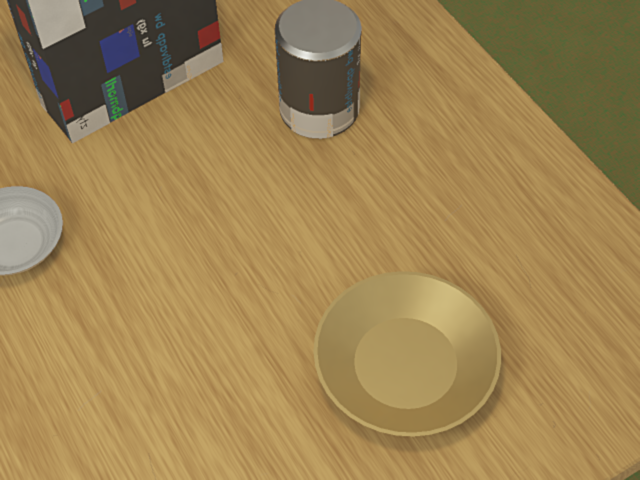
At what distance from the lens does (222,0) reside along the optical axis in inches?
43.49

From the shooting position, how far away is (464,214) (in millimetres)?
950

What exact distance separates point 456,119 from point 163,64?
274mm

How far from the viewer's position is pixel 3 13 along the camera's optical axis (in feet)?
3.601

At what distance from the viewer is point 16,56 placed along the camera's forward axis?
41.87 inches

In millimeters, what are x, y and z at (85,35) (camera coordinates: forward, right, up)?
(919, -197, 172)

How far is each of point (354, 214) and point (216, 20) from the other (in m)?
0.227

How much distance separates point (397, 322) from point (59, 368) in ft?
0.893

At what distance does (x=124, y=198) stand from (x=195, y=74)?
154 mm

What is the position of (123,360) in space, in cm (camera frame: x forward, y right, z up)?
(87.2, -15.7, -9.6)

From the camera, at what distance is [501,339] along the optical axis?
879mm

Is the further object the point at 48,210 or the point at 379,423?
the point at 48,210

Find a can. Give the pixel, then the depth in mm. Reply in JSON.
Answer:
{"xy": [318, 67], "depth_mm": 918}

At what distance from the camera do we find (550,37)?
7.720ft

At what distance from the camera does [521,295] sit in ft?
2.960

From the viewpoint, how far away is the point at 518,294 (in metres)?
0.903

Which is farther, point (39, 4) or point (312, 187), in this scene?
point (312, 187)

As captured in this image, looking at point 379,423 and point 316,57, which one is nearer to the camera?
point 379,423
